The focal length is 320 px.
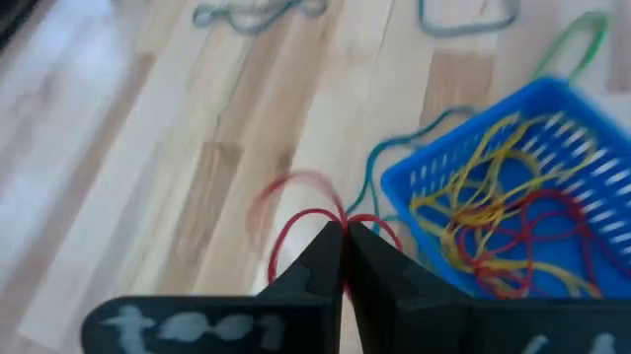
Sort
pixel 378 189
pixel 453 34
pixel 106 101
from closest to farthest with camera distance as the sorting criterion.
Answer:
pixel 378 189 < pixel 453 34 < pixel 106 101

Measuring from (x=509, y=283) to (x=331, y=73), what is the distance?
20.2 cm

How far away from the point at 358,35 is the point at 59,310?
0.329m

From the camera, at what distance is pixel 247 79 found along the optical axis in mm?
290

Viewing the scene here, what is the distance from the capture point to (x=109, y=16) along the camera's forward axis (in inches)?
14.50

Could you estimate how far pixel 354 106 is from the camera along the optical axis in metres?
0.258

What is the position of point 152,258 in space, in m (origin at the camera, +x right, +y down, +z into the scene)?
(-0.124, 0.062, 0.243)

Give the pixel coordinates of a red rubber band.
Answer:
[314, 226]

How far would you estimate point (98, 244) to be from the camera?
25.7 cm

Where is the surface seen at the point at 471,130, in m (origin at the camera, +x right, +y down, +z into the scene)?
(0.084, -0.025, 0.172)

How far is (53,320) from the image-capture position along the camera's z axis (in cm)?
23.9

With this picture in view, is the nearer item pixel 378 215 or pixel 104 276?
pixel 378 215

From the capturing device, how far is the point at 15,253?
0.269 meters

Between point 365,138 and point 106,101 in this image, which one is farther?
point 106,101

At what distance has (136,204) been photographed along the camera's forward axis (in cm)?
26.4

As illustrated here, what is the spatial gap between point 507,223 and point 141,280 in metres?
0.258

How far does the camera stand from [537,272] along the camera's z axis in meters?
0.185

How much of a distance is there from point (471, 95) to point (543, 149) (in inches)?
2.70
